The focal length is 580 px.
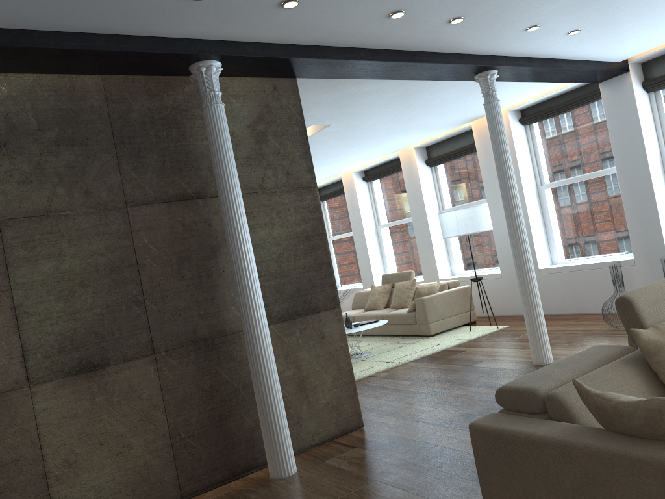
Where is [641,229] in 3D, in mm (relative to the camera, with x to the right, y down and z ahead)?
(3744, -248, 6982)

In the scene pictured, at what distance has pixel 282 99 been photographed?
4627mm

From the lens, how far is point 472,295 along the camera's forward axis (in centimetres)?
876

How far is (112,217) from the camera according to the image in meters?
3.80

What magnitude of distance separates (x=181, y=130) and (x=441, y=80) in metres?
2.71

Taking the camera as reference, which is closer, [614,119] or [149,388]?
[149,388]

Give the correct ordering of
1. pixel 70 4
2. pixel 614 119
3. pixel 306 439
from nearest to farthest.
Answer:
pixel 70 4 → pixel 306 439 → pixel 614 119

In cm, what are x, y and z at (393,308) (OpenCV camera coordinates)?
(100, 96, 936)

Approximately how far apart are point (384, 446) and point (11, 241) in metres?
2.82

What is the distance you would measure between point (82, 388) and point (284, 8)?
2678 millimetres

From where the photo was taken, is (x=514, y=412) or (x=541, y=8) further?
(x=541, y=8)

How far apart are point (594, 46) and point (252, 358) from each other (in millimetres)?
4654

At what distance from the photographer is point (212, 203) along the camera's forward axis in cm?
419

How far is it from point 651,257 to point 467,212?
7.41 feet

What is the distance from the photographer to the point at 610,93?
7043 millimetres

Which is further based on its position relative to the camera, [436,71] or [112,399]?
[436,71]

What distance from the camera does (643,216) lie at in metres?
6.94

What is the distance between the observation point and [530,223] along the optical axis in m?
8.28

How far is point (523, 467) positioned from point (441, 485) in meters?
1.15

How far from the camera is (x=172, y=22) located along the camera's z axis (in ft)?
11.5

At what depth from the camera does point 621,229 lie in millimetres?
7533

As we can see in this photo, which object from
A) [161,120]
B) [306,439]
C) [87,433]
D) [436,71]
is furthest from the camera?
[436,71]

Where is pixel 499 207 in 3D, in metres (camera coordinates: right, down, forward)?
(2.51, -0.63, 8.68)
